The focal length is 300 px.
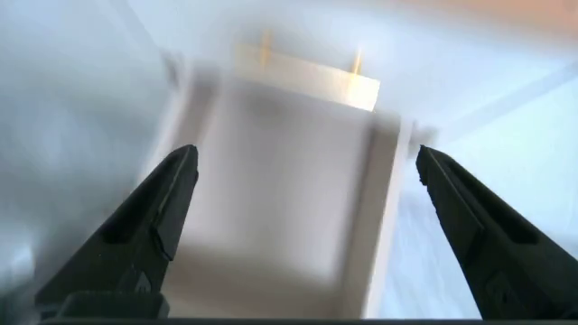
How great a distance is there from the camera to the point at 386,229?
460 mm
